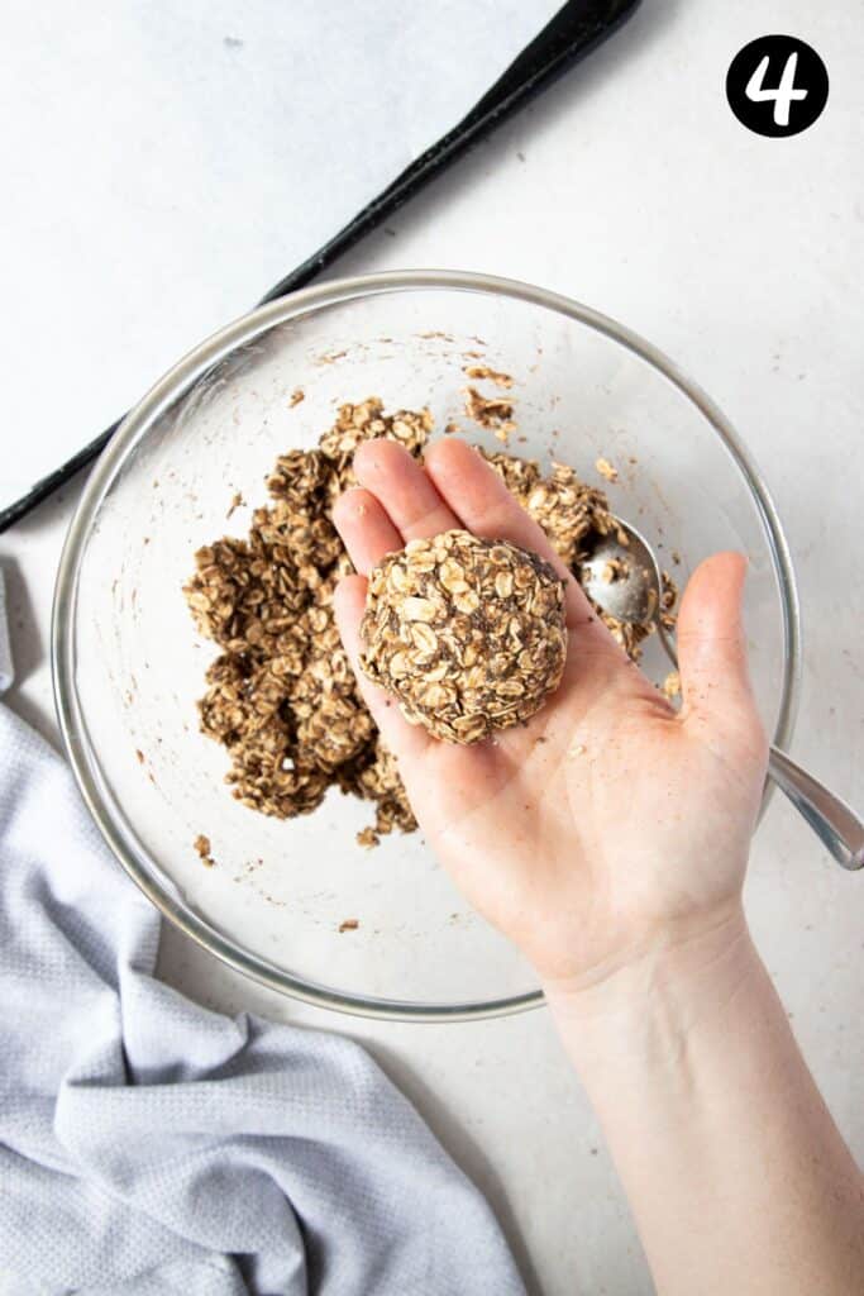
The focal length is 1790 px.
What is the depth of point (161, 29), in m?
0.641
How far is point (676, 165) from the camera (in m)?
0.646
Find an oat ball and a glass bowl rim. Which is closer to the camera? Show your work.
Oat ball: at (464, 633), depth ≈ 52.3 cm
Glass bowl rim: at (139, 430), depth ≈ 58.3 cm
Compare the depths: 52.3 < 58.3
Closer to the camera: oat ball
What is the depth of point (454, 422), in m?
0.625
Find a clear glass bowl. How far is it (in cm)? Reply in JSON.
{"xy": [167, 656], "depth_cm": 61.3}
